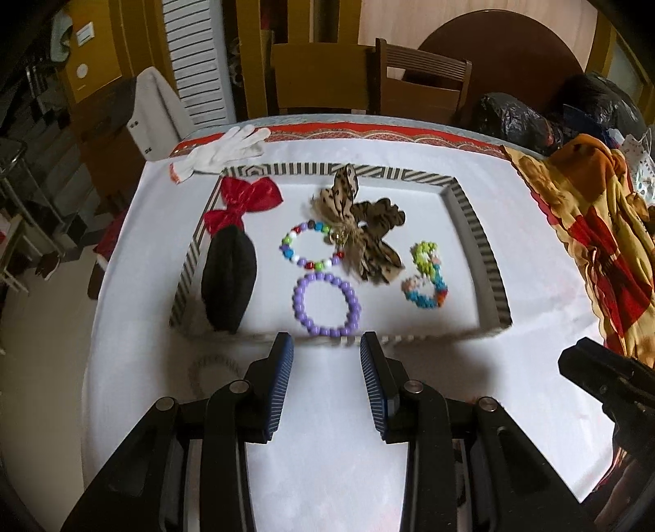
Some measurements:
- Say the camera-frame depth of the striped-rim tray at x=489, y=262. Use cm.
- 24.5 cm
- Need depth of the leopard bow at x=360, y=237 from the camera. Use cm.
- 25.9 cm
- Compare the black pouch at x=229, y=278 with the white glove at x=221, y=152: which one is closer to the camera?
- the black pouch
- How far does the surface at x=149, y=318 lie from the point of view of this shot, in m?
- 0.227 m
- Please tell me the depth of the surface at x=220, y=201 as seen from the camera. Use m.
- 0.295 m
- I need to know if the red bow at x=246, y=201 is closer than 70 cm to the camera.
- yes
